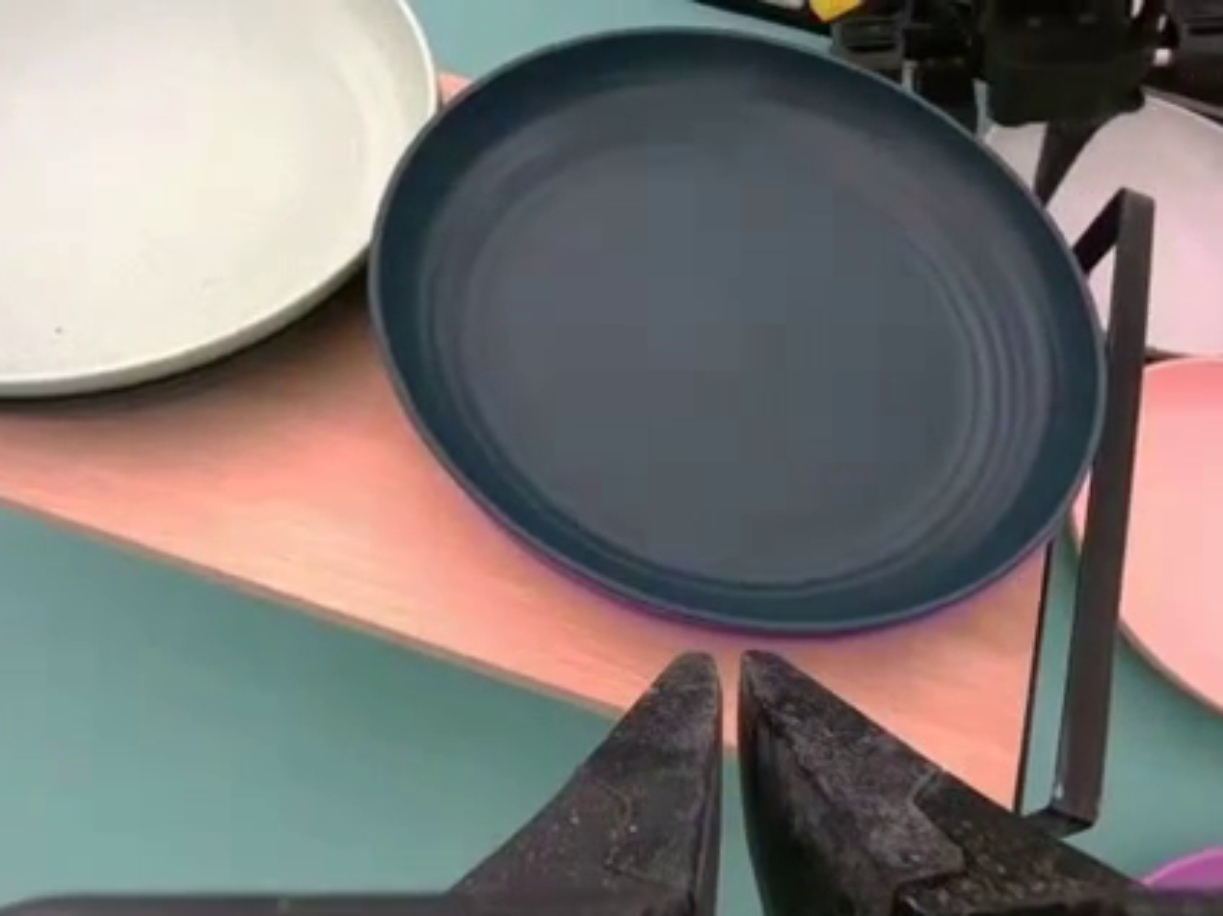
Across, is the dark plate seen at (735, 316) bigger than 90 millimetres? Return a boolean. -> true
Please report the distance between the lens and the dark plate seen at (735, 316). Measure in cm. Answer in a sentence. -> Seen from the camera, the dark plate seen at (735, 316) lies at a depth of 28.0 centimetres.
